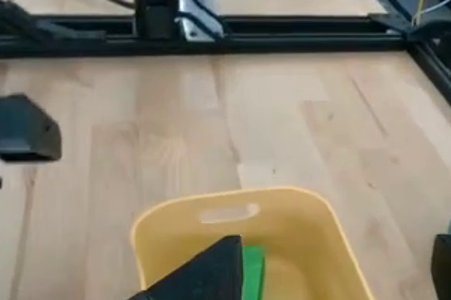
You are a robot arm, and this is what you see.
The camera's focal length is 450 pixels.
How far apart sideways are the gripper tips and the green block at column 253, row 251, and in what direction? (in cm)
4.2 to the left
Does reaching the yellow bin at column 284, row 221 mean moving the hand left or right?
left
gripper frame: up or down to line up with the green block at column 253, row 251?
down
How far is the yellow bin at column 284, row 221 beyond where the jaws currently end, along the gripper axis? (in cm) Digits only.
22.1
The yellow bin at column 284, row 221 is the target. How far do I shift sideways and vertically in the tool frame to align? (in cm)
1.8 to the left, 10.2 down
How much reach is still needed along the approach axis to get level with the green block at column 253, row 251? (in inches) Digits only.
8.1
